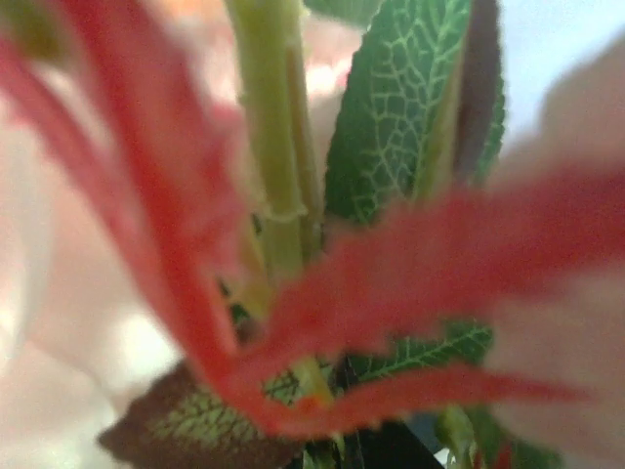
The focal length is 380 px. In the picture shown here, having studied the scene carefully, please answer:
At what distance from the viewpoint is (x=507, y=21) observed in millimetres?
329

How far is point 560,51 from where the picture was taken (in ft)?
0.949

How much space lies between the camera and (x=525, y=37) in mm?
315
